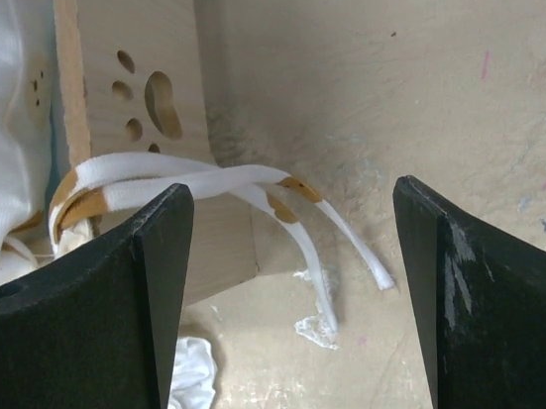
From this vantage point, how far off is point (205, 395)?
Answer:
33 centimeters
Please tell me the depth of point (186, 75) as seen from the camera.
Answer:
27 centimeters
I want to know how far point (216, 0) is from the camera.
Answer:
37 centimeters
